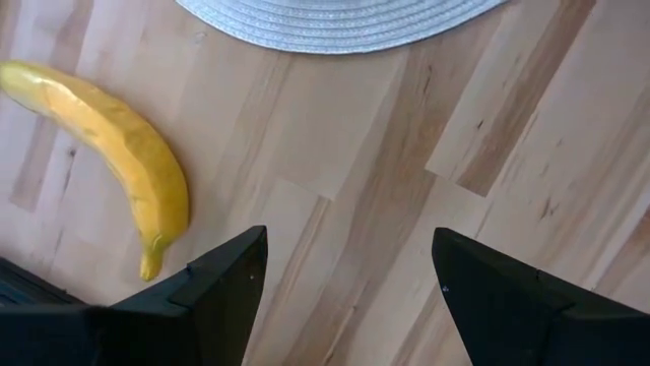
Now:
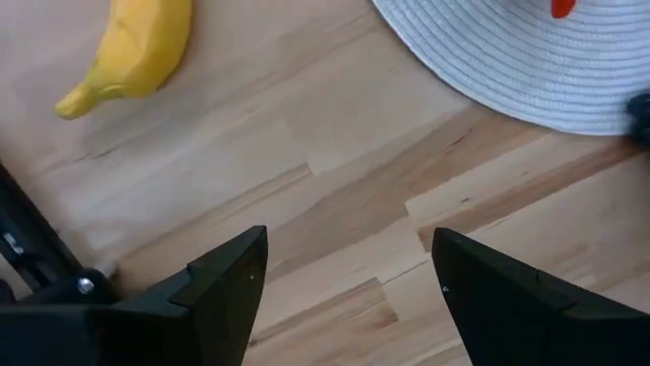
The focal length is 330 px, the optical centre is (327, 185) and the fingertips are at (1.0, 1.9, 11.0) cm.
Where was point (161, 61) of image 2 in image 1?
[174, 200]
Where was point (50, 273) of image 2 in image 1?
out of view
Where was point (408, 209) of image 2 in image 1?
[433, 171]
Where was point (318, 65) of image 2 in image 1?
[274, 119]
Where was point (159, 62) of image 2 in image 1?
[173, 202]
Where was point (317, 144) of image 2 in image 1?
[317, 175]
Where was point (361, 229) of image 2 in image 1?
[405, 217]
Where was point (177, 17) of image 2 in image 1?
[163, 166]
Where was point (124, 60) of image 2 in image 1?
[150, 217]
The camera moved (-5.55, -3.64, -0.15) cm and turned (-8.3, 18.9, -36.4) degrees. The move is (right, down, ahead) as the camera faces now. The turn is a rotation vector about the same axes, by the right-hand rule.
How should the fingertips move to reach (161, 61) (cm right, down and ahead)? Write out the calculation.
Same point in image 1: (174, 200)
Lens distortion: small
Corrected for the turn = (174, 200) rotated by (8.3, -18.9, 36.4) degrees = (58, -8)
Shift in x = 58 - 161 = -103 px
Pixels from centre = 58 - 327 = -269 px
Depth = (focal length · move right - pixels from centre · move ahead) / shift = (330 · (-5.55) - (-269) · (-0.15)) / (-103) = (-1831.5 - 40.35) / (-103) = -1871.85 / (-103) = 18.2 cm
Right of the camera = (x - centre x) · depth / focal length = (161 - 327) · 18.2 / 330 = -9.2 cm
Down from the camera = (y - centre y) · depth / focal length = (61 - 185) · 18.2 / 330 = -6.8 cm
Offset = (right, down, depth) - fingertips = (-9.2, -6.8, 18.2) - (1.0, 1.9, 11.0) = (-10.2, -8.7, 7.2) cm
Would closing now pinch that exact spot? no
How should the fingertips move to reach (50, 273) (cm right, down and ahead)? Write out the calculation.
Same point in image 1: out of view, so can't triangulate
Estimated depth ≈ 21.0 cm
Right of the camera ≈ -17.9 cm
Down from the camera ≈ 5.7 cm
Offset = (right, down, depth) - fingertips = (-17.9, 5.7, 21.0) - (1.0, 1.9, 11.0) = (-18.9, 3.8, 10.0) cm
Would closing now pinch that exact spot? no
